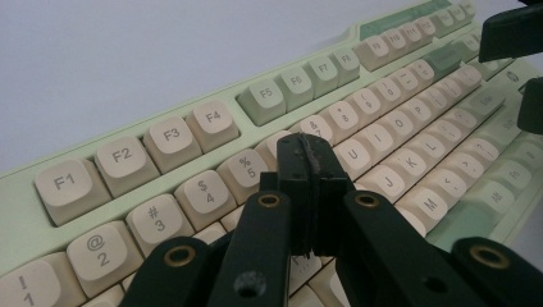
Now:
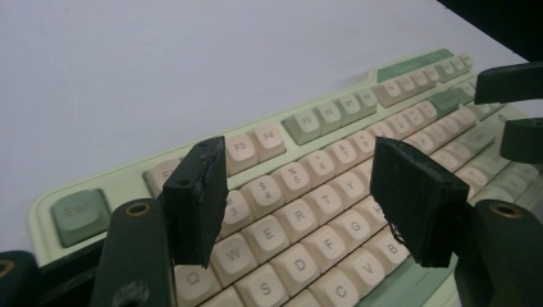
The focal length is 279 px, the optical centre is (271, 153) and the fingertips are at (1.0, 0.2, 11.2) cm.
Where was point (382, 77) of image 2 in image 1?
[365, 33]
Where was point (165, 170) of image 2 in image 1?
[58, 177]
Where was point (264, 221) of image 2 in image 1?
[207, 233]
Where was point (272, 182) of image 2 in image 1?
[216, 179]
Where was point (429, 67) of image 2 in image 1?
[424, 18]
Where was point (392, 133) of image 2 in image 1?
[379, 102]
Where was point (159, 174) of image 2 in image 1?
[46, 182]
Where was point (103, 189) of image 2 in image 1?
out of view
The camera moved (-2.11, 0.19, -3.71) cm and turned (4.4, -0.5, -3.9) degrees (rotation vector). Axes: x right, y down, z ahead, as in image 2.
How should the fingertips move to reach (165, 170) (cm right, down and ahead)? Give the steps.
Match in image 1: (58, 177)
Lens distortion: small
Corrected for the turn = (58, 177) rotated by (-4.4, 0.5, 3.9) degrees = (58, 184)
Disparity in x = 58 - 165 = -107 px
Pixels from centre = 58 - 271 = -213 px
Depth = (focal length * move right - pixels from centre * move ahead) / disparity = (279 * (-2.11) - (-213) * (-3.71)) / (-107) = (-588.69 - 790.23) / (-107) = -1378.92 / (-107) = 12.9 cm
Right of the camera = (x - centre x) * depth / focal length = (165 - 271) * 12.9 / 279 = -4.9 cm
Down from the camera = (y - centre y) * depth / focal length = (170 - 153) * 12.9 / 279 = 0.8 cm
From the fingertips = (right, down, depth) - fingertips = (-4.9, 0.8, 12.9) - (1.0, 0.2, 11.2) = (-5.9, 0.6, 1.7) cm
Is that point where the fingertips would close? no
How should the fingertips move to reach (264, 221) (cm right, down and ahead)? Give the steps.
Match in image 1: (207, 233)
Lens distortion: small
Corrected for the turn = (207, 233) rotated by (-4.4, 0.5, 3.9) degrees = (202, 252)
Disparity in x = 202 - 264 = -62 px
Pixels from centre = 202 - 271 = -69 px
Depth = (focal length * move right - pixels from centre * move ahead) / disparity = (279 * (-2.11) - (-69) * (-3.71)) / (-62) = (-588.69 - 255.99) / (-62) = -844.68 / (-62) = 13.6 cm
Right of the camera = (x - centre x) * depth / focal length = (264 - 271) * 13.6 / 279 = -0.3 cm
Down from the camera = (y - centre y) * depth / focal length = (221 - 153) * 13.6 / 279 = 3.3 cm
From the fingertips = (right, down, depth) - fingertips = (-0.3, 3.3, 13.6) - (1.0, 0.2, 11.2) = (-1.3, 3.1, 2.4) cm
Is that point where the fingertips would close? no
